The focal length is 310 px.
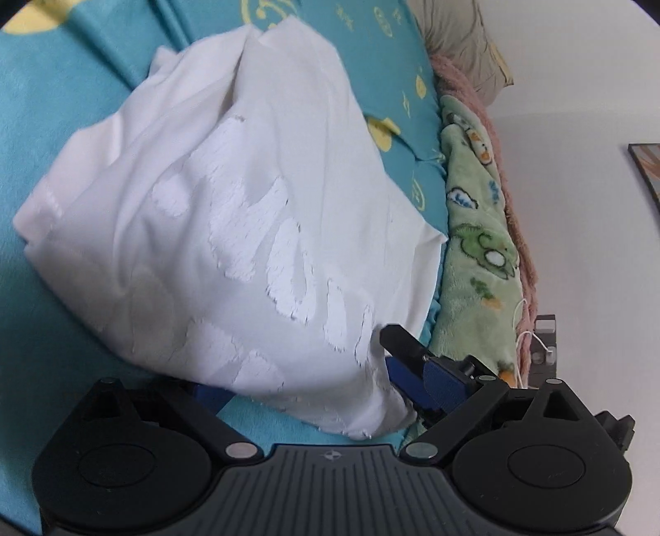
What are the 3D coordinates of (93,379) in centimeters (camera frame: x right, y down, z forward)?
(-9.2, 3.6, 8.8)

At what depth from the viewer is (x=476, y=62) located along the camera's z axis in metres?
0.76

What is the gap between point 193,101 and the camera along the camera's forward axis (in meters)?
0.10

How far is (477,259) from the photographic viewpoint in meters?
0.56

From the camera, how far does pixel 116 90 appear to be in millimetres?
91

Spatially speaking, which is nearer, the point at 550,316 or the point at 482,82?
the point at 550,316

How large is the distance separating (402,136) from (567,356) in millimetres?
730

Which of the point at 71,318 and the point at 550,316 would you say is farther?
the point at 550,316

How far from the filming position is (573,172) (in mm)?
832

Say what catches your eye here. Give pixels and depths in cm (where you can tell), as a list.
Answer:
- pillow (461, 37)
- white T-shirt (231, 215)
- teal bedsheet (62, 103)
- green fleece blanket (474, 247): 57.1 cm

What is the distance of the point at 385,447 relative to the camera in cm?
6.2

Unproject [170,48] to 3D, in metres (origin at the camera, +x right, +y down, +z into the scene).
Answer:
(-0.087, -0.128, 0.110)

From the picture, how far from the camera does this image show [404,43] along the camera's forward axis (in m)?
0.54

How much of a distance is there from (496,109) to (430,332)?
124.5 cm

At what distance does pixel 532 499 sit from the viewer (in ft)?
0.12

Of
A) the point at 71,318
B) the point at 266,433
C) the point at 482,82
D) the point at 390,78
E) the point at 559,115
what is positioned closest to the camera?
the point at 71,318

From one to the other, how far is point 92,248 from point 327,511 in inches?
3.89

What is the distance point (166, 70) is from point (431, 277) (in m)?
0.28
